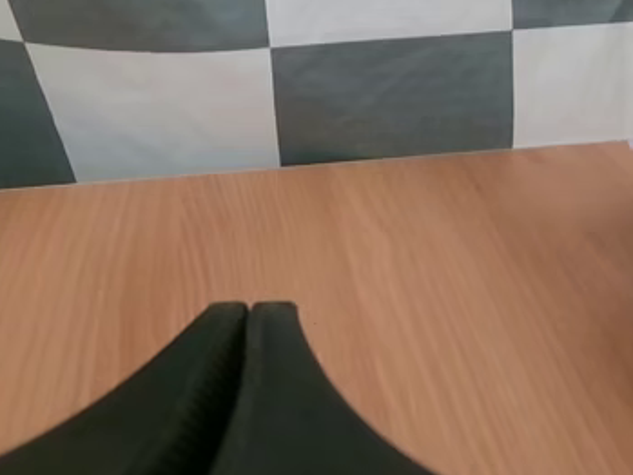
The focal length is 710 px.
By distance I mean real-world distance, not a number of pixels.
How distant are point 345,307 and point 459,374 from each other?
2.61 inches

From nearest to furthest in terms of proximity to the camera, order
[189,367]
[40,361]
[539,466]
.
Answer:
[189,367], [539,466], [40,361]

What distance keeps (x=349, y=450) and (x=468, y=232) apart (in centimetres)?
32.5

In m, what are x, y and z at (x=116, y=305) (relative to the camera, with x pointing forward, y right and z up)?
(0.352, -0.098, -0.033)

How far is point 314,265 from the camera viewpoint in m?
0.372

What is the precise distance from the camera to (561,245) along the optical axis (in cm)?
37.7

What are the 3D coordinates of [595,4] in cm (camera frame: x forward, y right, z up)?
(44.3, 18.1, 15.1)

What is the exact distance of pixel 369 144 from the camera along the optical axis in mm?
461

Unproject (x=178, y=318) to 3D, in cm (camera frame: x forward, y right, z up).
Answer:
(34.2, -6.6, -3.8)

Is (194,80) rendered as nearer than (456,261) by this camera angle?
No

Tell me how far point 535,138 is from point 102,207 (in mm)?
284

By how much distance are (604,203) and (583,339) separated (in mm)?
124

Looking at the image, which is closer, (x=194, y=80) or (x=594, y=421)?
(x=594, y=421)

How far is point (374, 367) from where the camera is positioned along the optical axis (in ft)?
1.016

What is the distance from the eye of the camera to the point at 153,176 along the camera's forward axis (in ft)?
1.543

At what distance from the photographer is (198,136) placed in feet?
1.492

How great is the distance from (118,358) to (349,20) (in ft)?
0.796

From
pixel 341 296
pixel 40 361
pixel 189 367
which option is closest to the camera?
pixel 189 367

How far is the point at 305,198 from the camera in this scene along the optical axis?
0.427 m

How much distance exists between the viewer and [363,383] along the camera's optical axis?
11.87 inches

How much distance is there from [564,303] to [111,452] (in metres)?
0.298

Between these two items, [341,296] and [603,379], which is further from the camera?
[341,296]

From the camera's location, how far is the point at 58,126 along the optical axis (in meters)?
0.451
